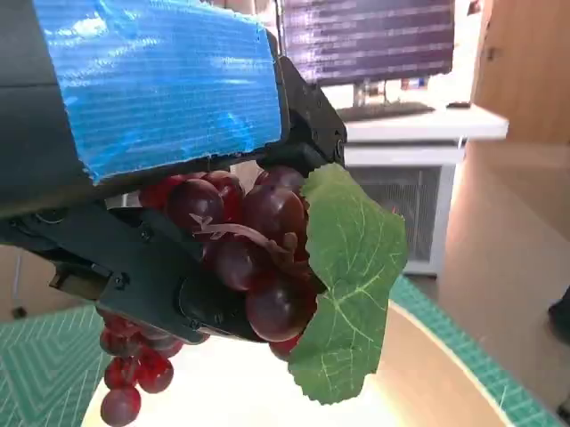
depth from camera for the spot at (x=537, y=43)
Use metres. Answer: About 2.662 metres.
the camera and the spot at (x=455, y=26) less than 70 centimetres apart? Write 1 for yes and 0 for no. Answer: 0
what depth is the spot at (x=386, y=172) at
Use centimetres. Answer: Its depth is about 138.7 centimetres.
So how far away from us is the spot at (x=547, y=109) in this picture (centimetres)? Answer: Estimated at 270.7 centimetres.
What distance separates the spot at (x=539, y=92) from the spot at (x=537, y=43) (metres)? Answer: I'd say 0.371 metres.
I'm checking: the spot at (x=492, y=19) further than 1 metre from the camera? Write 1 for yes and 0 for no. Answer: 1
